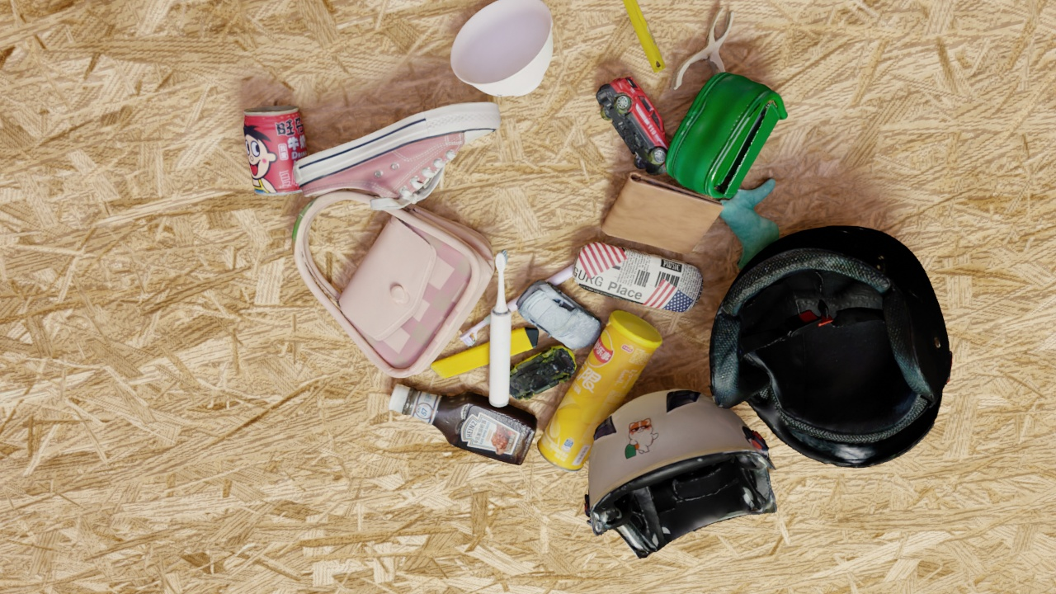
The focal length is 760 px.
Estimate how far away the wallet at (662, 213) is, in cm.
88.0
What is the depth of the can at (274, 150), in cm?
87.0
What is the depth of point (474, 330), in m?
0.944
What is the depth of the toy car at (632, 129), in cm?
85.2
